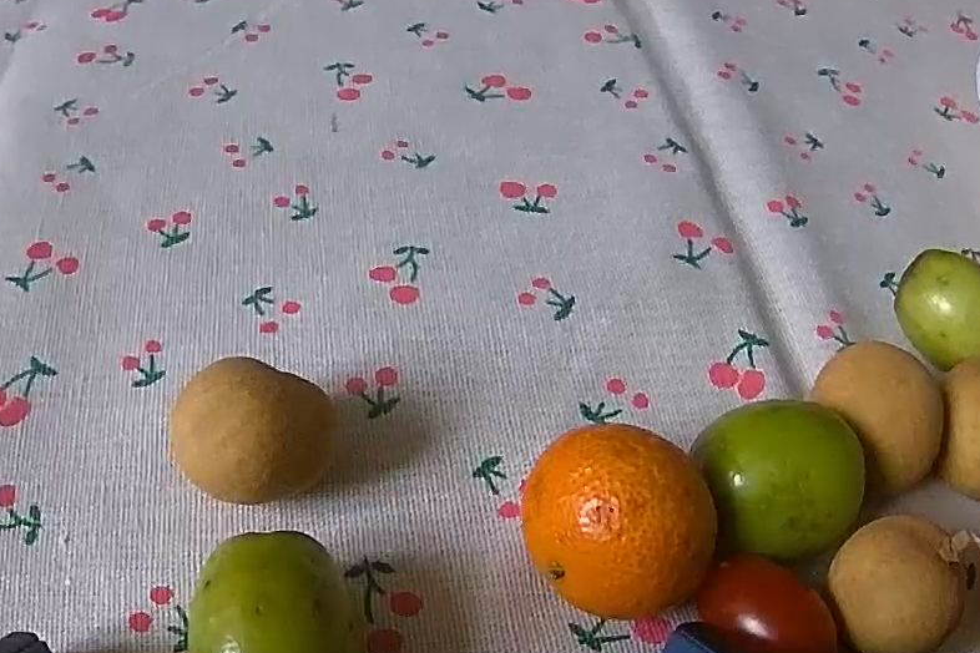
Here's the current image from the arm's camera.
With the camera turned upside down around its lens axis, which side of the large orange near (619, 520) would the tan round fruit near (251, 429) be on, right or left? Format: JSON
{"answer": "right"}
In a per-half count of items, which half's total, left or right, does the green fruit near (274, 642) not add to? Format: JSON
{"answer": "right"}
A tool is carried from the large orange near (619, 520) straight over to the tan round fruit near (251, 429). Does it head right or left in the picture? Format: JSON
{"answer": "left"}
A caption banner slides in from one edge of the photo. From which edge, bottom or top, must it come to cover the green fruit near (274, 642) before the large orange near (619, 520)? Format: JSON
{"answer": "bottom"}
